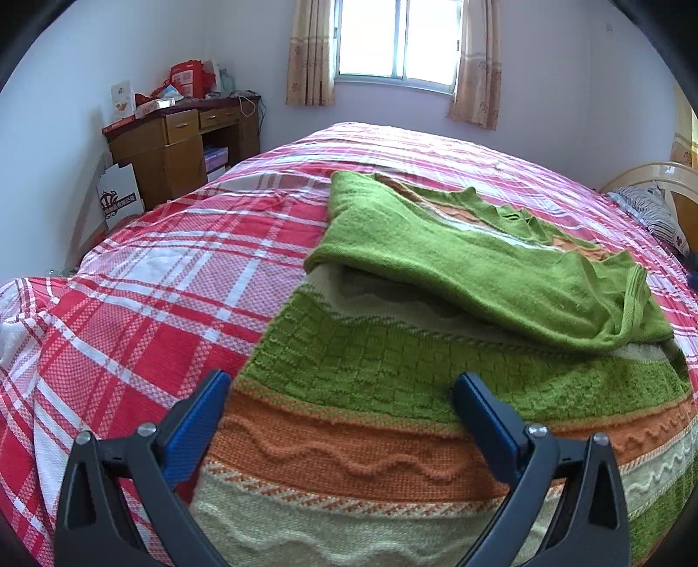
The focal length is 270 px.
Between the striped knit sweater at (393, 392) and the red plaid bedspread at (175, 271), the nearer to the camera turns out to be the striped knit sweater.
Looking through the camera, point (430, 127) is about 65.4 in away.
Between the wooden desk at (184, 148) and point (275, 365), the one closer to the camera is point (275, 365).
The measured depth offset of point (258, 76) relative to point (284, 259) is 54.4 in.
